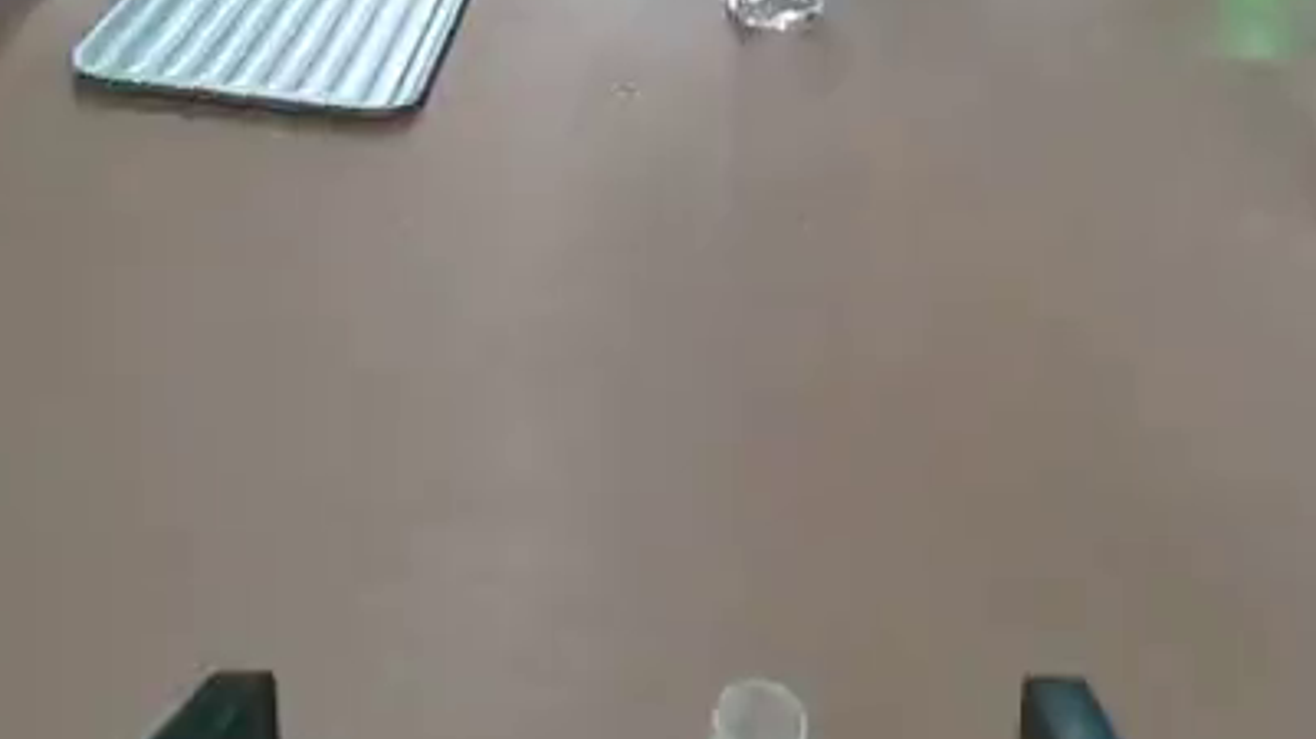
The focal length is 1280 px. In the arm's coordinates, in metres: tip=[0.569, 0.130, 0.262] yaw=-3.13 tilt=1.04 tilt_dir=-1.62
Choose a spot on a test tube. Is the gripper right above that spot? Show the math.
Test tube: pixel (759, 720)
Going straight down, the gripper lands: below the image
Gap right in the image ≈ 0.023 m
Gap up in the image ≈ 0.055 m
Image right, in the arm's axes = (cos(yaw), sin(yaw)) = (cos(-3.13), sin(-3.13)) = (-1.000, -0.012)
Image up, in the arm's axes = (-sin(yaw), cos(yaw)) = (0.012, -1.000)
Move = gap right * image right + gap up * image up = 0.023 * (-1.000, -0.012) + 0.055 * (0.012, -1.000) = (-0.022, -0.055) m
Goal = tip + move = (0.569, 0.130) + (-0.022, -0.055) = (0.547, 0.075) m
Distance to move = sqrt((-0.022)^2 + (-0.055)^2) = 0.059 m
Lined up (within 0.02 m)? 0.059 >= 0.02, so no
